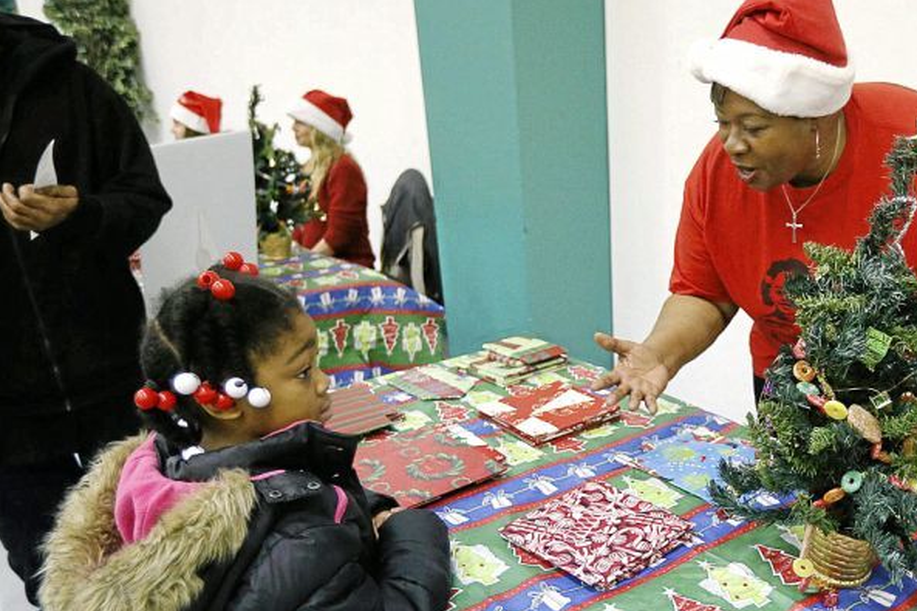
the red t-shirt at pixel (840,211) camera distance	1.58 metres
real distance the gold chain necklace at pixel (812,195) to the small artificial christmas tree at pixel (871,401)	0.50 metres
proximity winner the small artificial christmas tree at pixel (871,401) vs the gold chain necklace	the small artificial christmas tree
